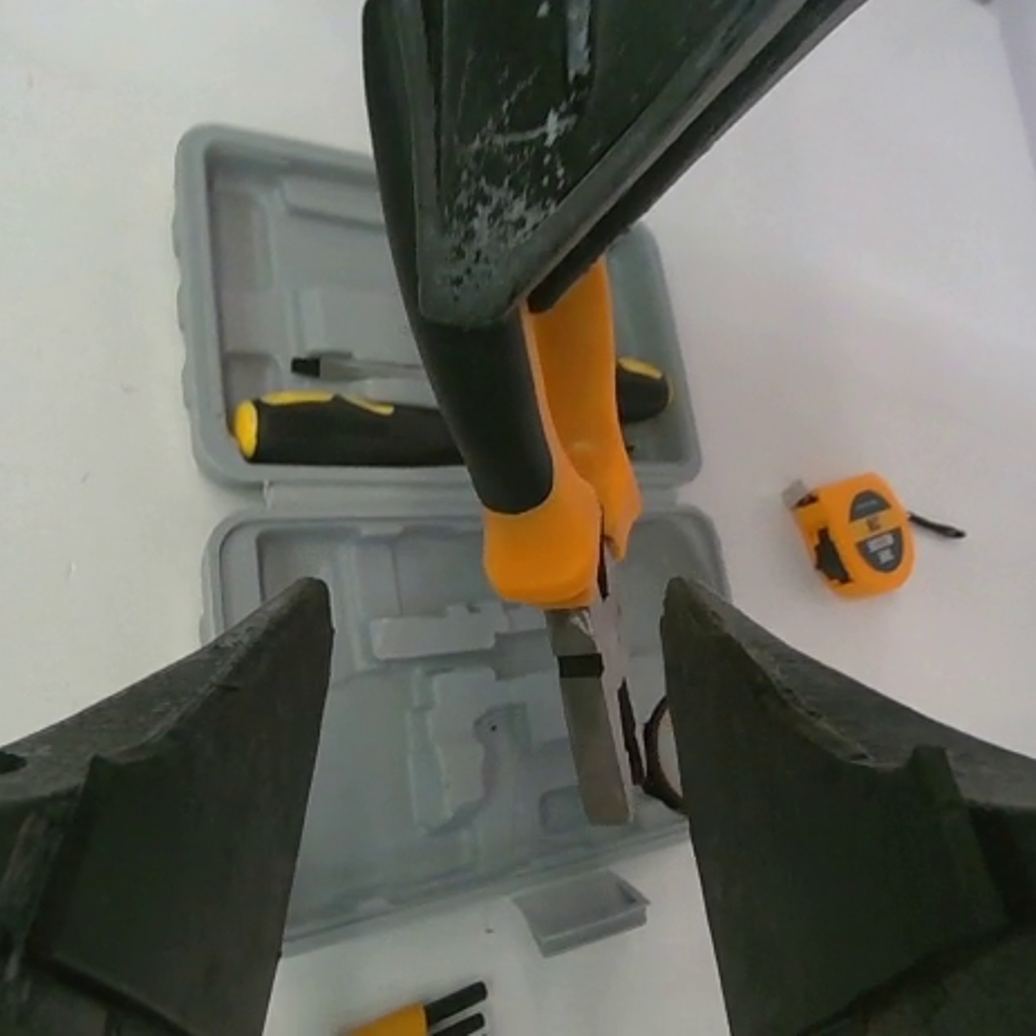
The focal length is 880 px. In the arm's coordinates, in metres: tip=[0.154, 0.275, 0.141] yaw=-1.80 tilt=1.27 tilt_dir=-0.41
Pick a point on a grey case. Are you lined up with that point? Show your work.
Grey case: at (441, 795)
Going straight down, the gripper lands at: (263, 683)
Offset right in the image ≈ 0.053 m
Offset up in the image ≈ -0.032 m
Image right, in the arm's axes = (cos(yaw), sin(yaw)) = (cos(-1.80), sin(-1.80)) = (-0.227, -0.974)
Image up, in the arm's axes = (-sin(yaw), cos(yaw)) = (0.974, -0.227)
Move = offset right * image right + offset up * image up = 0.053 * (-0.227, -0.974) + (-0.032) * (0.974, -0.227) = (-0.043, -0.044) m
New position = tip + move = (0.154, 0.275) + (-0.043, -0.044) = (0.111, 0.231) m
Distance to move = sqrt((-0.043)^2 + (-0.044)^2) = 0.062 m
Lined up (within 0.02 m)? 0.062 >= 0.02, so no
